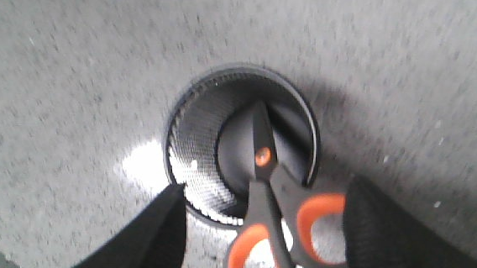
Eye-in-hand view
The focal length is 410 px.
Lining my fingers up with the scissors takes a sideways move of 0.5 centimetres right.
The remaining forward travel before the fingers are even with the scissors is 5.8 centimetres.
